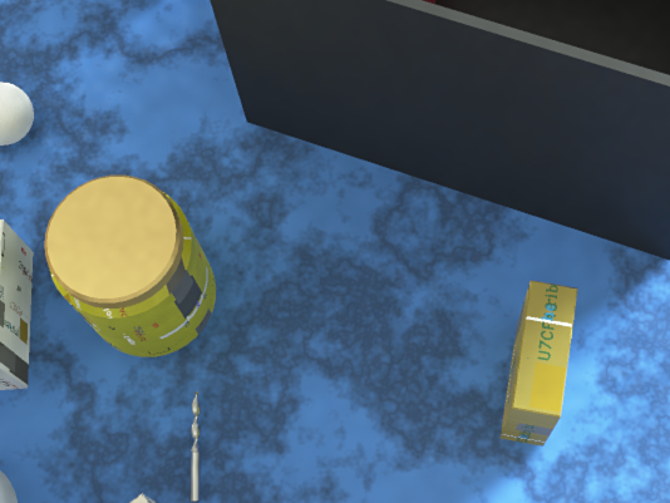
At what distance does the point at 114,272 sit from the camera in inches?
26.19

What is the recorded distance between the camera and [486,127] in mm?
689

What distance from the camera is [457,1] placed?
83.9cm

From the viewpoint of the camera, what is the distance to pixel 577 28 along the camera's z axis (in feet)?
2.712

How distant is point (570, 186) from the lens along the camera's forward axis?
0.721 meters

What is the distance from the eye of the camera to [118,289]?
662 mm

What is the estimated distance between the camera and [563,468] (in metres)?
0.732

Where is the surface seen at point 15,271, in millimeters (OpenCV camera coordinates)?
(-202, 13, 758)

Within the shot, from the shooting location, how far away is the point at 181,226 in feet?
2.236

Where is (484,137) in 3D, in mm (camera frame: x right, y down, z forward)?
(89, -68, 702)

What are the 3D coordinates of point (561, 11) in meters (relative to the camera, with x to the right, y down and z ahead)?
(0.160, -0.169, 0.832)

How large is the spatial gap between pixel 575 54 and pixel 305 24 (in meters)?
0.156

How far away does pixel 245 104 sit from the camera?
793 mm
